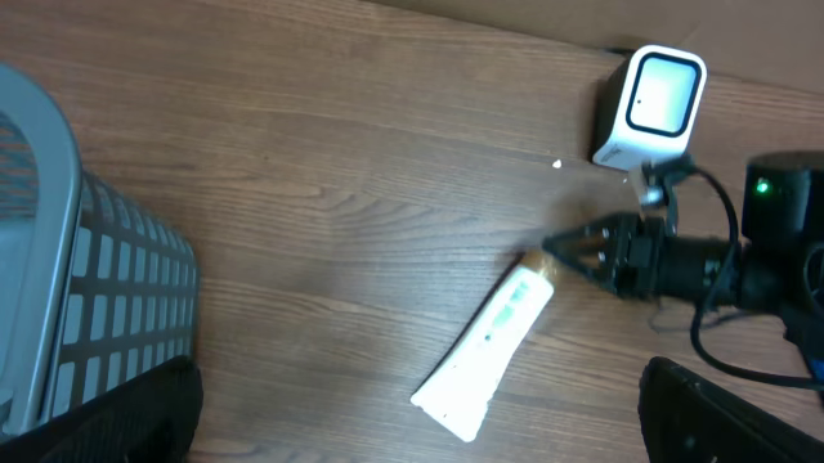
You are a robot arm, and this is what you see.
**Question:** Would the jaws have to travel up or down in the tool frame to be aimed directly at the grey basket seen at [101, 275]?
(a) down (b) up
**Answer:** (a) down

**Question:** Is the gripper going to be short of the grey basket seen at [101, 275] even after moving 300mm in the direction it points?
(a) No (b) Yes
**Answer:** (a) No

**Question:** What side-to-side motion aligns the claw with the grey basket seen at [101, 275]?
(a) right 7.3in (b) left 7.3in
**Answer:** (b) left 7.3in

